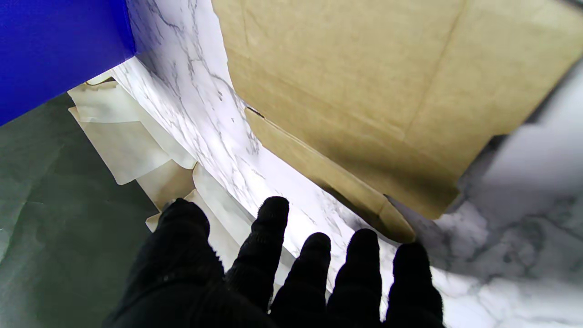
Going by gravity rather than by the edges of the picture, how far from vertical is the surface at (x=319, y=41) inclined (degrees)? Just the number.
73
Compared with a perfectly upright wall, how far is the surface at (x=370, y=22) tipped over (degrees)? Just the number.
53
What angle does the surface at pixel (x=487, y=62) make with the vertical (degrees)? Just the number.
25
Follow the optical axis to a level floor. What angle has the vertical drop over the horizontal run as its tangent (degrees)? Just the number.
28
